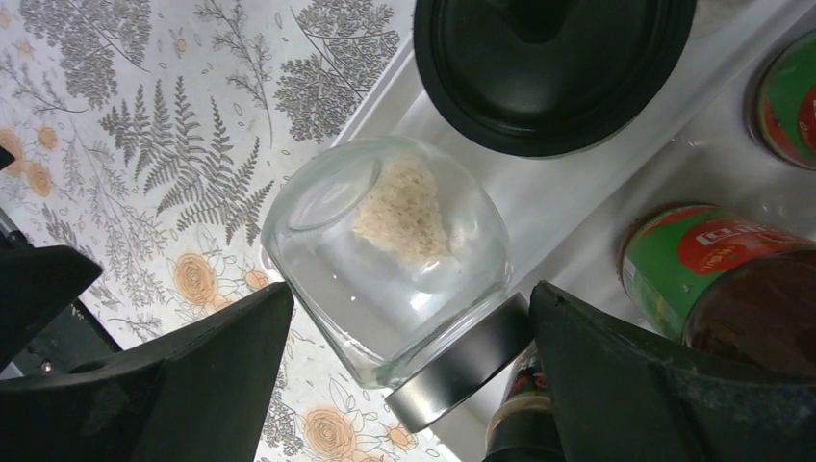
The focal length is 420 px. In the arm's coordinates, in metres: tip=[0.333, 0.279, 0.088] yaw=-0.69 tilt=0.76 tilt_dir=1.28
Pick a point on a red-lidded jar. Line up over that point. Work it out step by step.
Red-lidded jar: at (718, 271)
Going straight down, the gripper lands at: (409, 287)
Offset right in the image: about 0.094 m
Offset up in the image: about 0.012 m
Image right, in the arm's axes = (cos(yaw), sin(yaw)) = (cos(-0.69), sin(-0.69)) = (0.771, -0.637)
Image up, in the arm's axes = (-sin(yaw), cos(yaw)) = (0.637, 0.771)
Move = offset right * image right + offset up * image up = 0.094 * (0.771, -0.637) + 0.012 * (0.637, 0.771) = (0.080, -0.051) m
New position = tip + move = (0.333, 0.279) + (0.080, -0.051) = (0.413, 0.228) m
Distance to move = sqrt(0.080^2 + (-0.051)^2) = 0.095 m
Lined up already (within 0.02 m)? 0.095 >= 0.02, so no
